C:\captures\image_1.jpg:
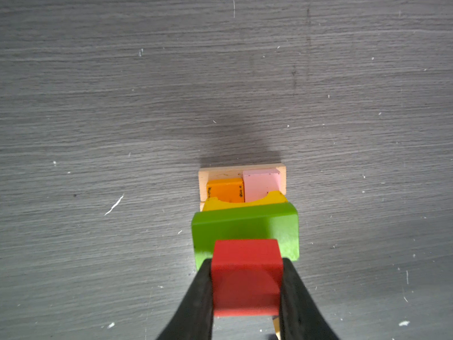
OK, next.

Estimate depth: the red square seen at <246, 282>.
0.082 meters
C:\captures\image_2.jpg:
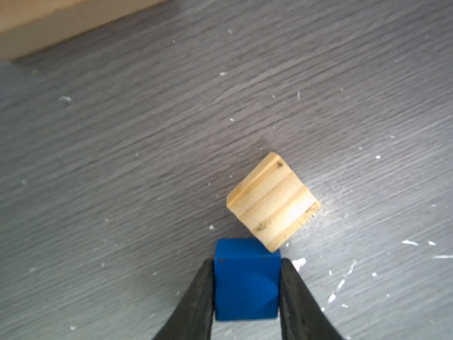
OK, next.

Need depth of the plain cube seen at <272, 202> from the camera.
0.081 meters
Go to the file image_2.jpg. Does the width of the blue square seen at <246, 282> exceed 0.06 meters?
no
